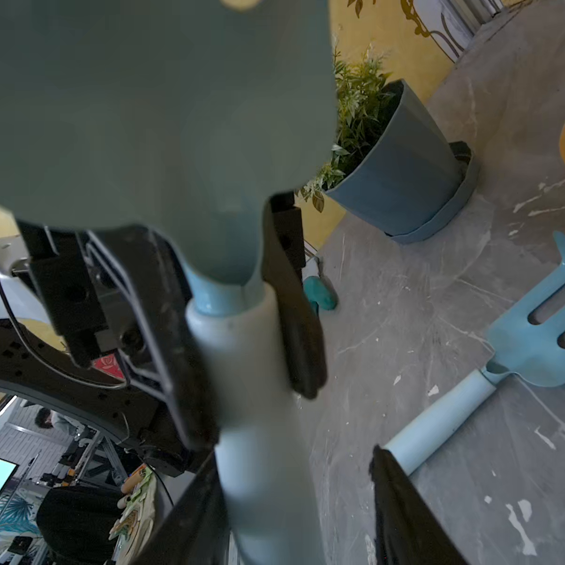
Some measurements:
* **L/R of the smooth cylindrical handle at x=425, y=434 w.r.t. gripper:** Right.
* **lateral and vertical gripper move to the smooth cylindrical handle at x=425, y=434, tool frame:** 9cm right / 11cm down.
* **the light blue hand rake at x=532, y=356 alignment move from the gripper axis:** 16cm right / 5cm down.
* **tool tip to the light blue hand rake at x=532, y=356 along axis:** 11cm.
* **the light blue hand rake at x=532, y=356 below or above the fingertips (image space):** Above.
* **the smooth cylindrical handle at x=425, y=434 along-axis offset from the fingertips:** 10cm.
